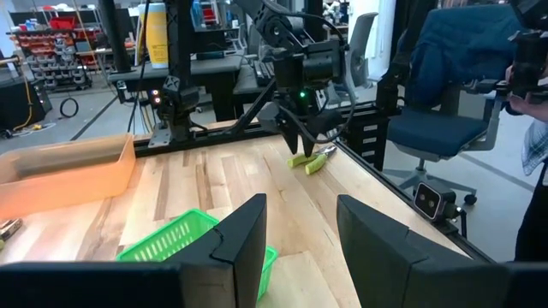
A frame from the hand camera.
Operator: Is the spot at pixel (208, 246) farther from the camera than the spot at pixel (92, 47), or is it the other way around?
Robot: The spot at pixel (92, 47)
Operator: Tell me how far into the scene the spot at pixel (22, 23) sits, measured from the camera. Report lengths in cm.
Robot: 379.9 cm
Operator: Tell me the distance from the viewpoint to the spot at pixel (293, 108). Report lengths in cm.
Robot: 51.5 cm
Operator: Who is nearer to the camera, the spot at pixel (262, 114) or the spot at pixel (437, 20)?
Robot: The spot at pixel (262, 114)
